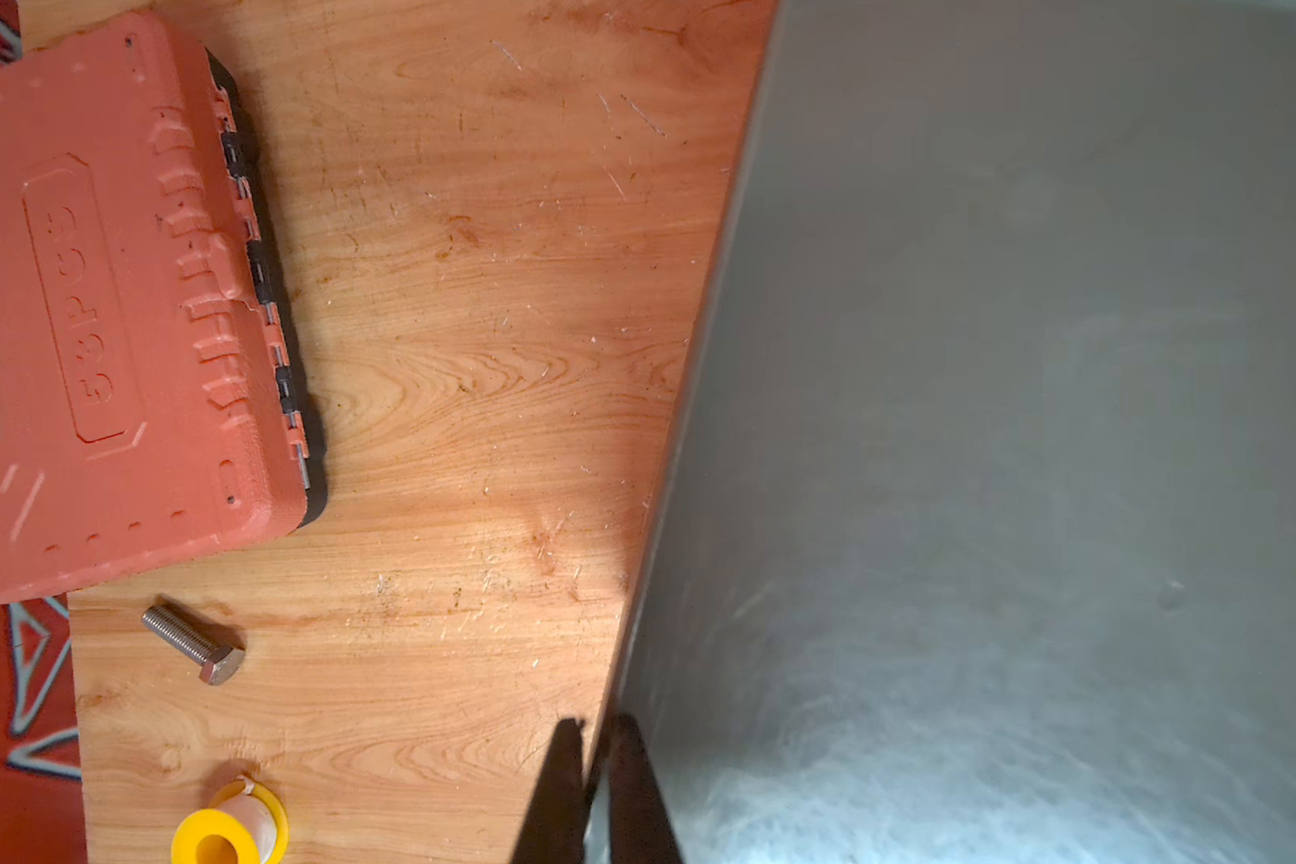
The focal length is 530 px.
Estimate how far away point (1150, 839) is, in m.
0.085
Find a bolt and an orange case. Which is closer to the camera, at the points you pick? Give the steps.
Bolt: at (216, 659), depth ≈ 31.9 cm
Orange case: at (75, 224), depth ≈ 27.4 cm
Compare the depths: 27.4 < 31.9
Answer: orange case
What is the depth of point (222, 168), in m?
0.285
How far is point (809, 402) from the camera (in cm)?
9.0
